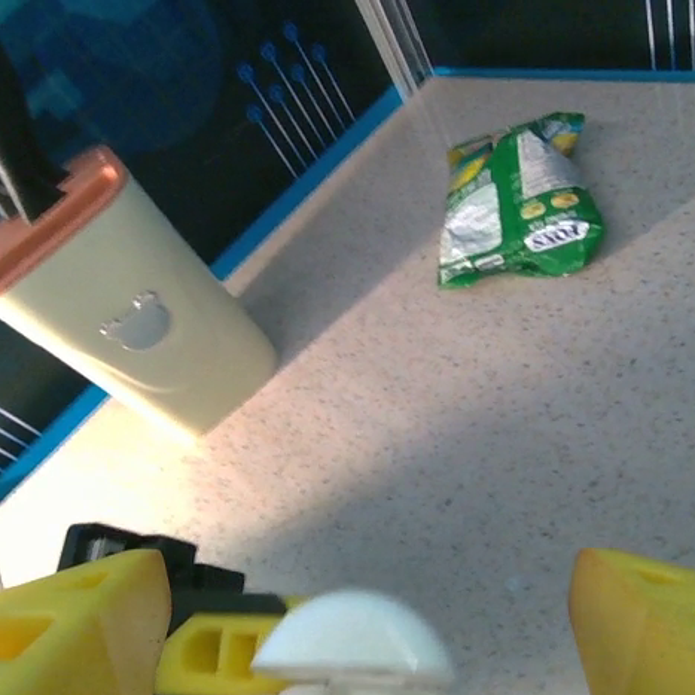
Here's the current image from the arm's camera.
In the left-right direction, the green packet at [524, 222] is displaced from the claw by 4.8 in to the right.
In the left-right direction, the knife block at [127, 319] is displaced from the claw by 6.6 in to the left.
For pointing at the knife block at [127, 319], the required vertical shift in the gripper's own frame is down.
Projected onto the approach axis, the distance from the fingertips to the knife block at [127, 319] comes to 12.5 in.
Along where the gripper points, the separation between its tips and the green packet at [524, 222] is 14.6 in.
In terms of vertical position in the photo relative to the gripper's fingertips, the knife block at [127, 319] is further up.
